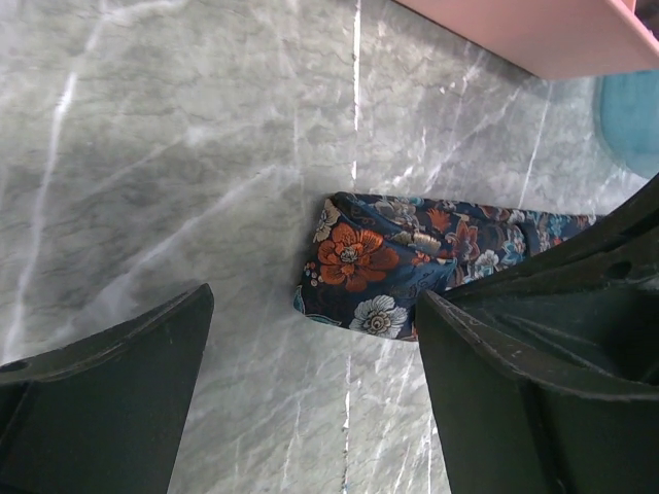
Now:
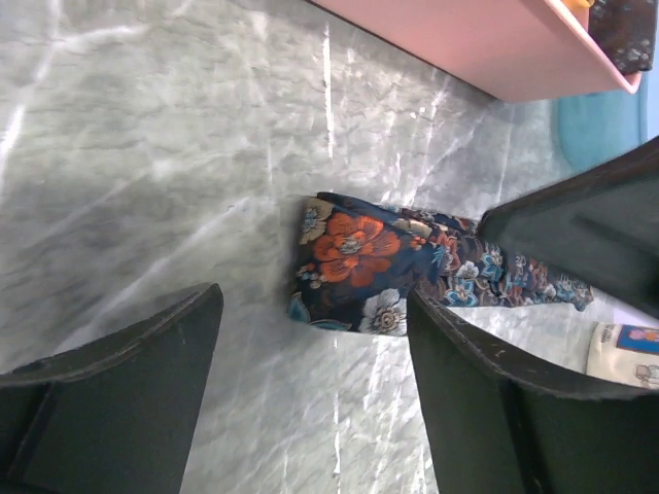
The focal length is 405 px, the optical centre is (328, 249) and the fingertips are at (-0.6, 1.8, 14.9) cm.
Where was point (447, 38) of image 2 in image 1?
[481, 13]
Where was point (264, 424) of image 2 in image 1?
[280, 376]
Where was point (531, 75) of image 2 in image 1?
[570, 52]
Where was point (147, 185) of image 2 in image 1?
[182, 150]
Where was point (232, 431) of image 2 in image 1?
[250, 379]
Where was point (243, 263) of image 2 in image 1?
[267, 227]
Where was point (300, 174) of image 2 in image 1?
[325, 145]
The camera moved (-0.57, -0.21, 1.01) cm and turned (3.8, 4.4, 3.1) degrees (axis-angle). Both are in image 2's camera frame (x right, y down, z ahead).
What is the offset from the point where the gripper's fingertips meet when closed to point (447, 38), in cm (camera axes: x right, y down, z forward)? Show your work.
Match in image 1: (481, 13)
Lens distortion: too large to triangulate
Depth: about 20.4 cm
Right of the camera: about 6.1 cm
Down from the camera: about -10.8 cm
From the fingertips = (right, down, depth) - fingertips = (6.1, -10.8, 20.4) - (-0.6, 1.8, 14.9) = (6.7, -12.6, 5.5) cm
Would closing now pinch that exact spot? no
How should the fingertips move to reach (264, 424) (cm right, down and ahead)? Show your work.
Match in image 1: (280, 376)
Lens distortion: small, but there's too little parallax to triangulate reliably
Depth: about 17.7 cm
Right of the camera = (x - centre x) * depth / focal length = (264 - 328) * 17.7 / 405 = -2.8 cm
Down from the camera = (y - centre y) * depth / focal length = (424 - 249) * 17.7 / 405 = 7.6 cm
From the fingertips = (right, down, depth) - fingertips = (-2.8, 7.6, 17.7) - (-0.6, 1.8, 14.9) = (-2.2, 5.8, 2.8) cm
Would closing now pinch that exact spot? no
